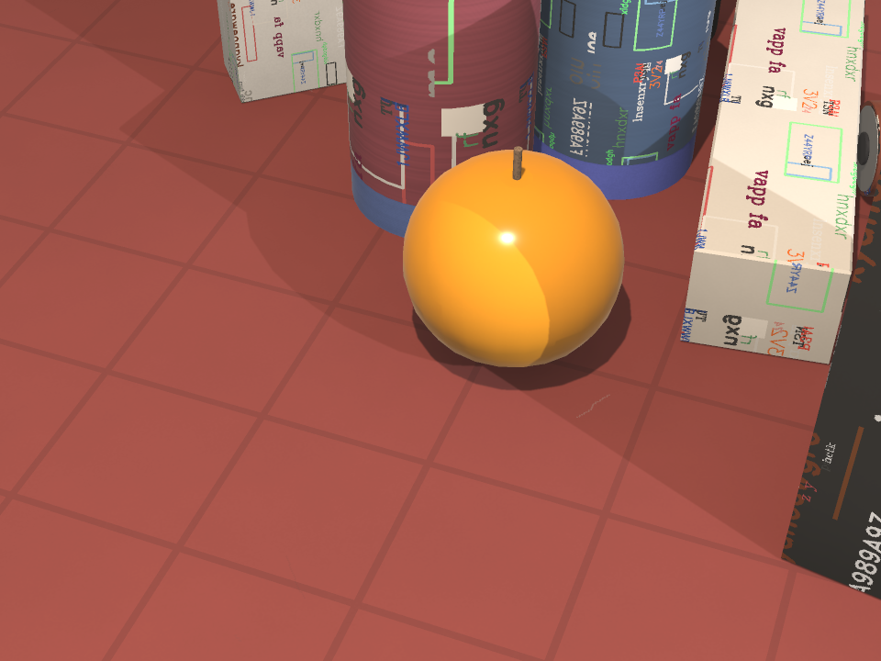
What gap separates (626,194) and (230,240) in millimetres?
138

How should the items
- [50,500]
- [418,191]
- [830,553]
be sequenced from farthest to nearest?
[418,191] → [50,500] → [830,553]

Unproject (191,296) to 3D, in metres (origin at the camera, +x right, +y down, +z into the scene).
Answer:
(-0.081, -0.011, 0.480)

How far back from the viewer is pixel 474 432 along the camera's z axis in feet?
1.433

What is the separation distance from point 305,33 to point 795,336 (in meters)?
0.217

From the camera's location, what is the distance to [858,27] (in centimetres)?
52.8

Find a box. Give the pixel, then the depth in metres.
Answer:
(781, 183), 0.462 metres

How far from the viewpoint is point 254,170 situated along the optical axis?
529mm

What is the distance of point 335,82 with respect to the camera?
0.567 metres

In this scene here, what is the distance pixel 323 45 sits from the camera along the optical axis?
1.818ft

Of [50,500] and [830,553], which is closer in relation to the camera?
[830,553]

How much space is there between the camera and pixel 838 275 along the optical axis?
43.3cm

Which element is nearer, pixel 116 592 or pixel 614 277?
pixel 116 592

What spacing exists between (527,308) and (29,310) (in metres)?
0.167

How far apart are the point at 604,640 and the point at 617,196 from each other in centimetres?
18.5

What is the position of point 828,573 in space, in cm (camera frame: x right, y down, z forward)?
(10.4, 6.5, 39.6)

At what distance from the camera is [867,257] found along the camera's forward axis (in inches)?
12.87

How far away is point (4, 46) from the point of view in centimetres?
58.8
